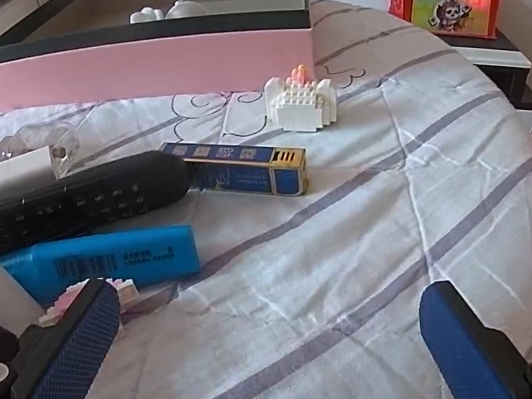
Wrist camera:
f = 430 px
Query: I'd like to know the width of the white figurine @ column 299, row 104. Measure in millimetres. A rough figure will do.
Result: Around 43 millimetres.
